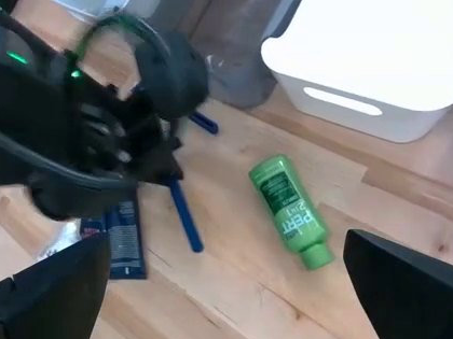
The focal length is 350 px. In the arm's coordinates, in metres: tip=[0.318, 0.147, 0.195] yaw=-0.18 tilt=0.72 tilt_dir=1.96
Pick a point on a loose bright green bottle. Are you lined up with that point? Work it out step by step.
Loose bright green bottle: pixel (288, 210)
Where the gripper would land if it went straight down: (319, 263)
Offset right in the image ≈ -0.020 m
Offset up in the image ≈ 0.042 m
Image right, in the arm's axes = (cos(yaw), sin(yaw)) = (cos(-0.18), sin(-0.18)) = (0.984, -0.179)
Image up, in the arm's axes = (-sin(yaw), cos(yaw)) = (0.179, 0.984)
Move = offset right × image right + offset up × image up = -0.020 × (0.984, -0.179) + 0.042 × (0.179, 0.984) = (-0.012, 0.045) m
Target = tip + move = (0.318, 0.147) + (-0.012, 0.045) = (0.306, 0.192) m
Length of the move = √((-0.012)² + 0.045²) = 0.047 m
Lined up (within 0.02 m)? 0.047 ≥ 0.02, so no
